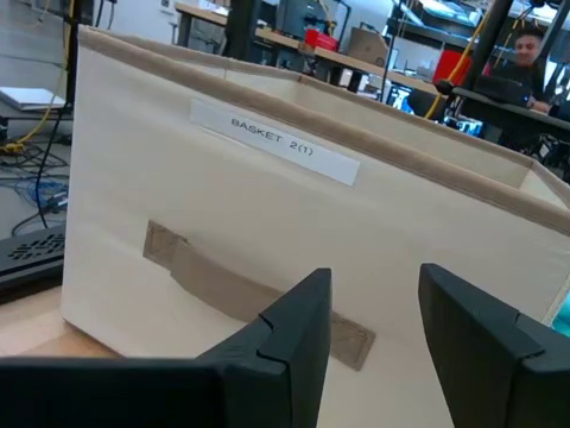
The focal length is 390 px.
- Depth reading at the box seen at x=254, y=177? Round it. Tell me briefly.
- Depth: 20 cm.
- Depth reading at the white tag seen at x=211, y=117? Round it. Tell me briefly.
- Depth: 20 cm.
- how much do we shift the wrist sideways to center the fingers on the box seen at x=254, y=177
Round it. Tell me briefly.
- Estimate: 6 cm to the left.
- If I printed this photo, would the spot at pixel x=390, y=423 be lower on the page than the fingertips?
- Yes.
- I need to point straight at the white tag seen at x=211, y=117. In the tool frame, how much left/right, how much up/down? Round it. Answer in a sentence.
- It's 8 cm to the left and 4 cm up in the gripper's frame.
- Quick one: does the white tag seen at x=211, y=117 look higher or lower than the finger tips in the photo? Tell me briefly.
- In the photo, the white tag seen at x=211, y=117 appears higher than the finger tips.
